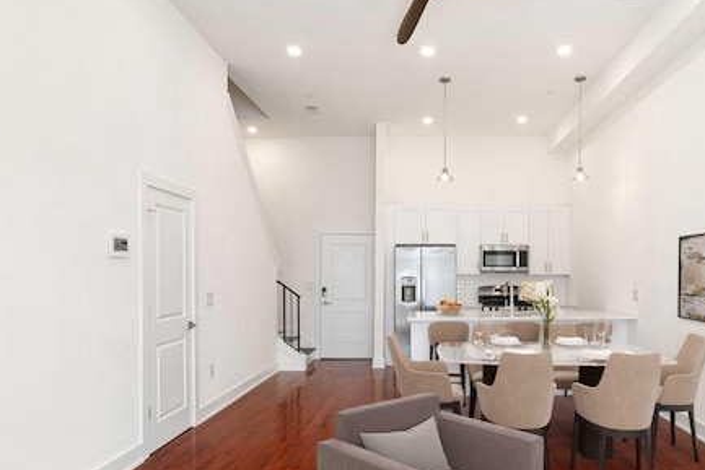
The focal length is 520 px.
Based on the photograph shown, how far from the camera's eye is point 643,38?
4652mm

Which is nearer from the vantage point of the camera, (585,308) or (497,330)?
(497,330)

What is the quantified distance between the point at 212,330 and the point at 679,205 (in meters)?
4.67

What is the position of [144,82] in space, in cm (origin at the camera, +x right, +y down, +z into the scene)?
(-159, -118, 440)

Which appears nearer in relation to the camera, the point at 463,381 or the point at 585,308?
the point at 463,381

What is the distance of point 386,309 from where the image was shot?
819cm

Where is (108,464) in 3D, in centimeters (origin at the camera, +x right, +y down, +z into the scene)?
(-164, 157, 365)

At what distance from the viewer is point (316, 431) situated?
4641mm

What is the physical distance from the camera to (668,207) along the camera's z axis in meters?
4.67

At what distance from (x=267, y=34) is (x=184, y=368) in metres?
3.27

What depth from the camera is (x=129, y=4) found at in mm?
4224

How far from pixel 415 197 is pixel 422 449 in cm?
630

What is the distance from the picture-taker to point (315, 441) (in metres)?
4.38

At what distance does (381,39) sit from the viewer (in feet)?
17.2

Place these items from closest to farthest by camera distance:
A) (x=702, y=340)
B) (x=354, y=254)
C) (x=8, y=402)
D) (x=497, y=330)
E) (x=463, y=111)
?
1. (x=8, y=402)
2. (x=702, y=340)
3. (x=497, y=330)
4. (x=463, y=111)
5. (x=354, y=254)

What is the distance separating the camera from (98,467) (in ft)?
11.7

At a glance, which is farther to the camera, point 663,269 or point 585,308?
point 585,308

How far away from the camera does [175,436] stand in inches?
183

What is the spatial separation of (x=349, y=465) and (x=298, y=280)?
22.2ft

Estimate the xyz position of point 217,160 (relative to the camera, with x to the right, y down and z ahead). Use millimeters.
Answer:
(-1367, -758, 5676)

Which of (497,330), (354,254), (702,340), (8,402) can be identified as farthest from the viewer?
(354,254)

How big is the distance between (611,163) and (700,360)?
3.31 meters

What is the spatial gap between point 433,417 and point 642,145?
4.21m
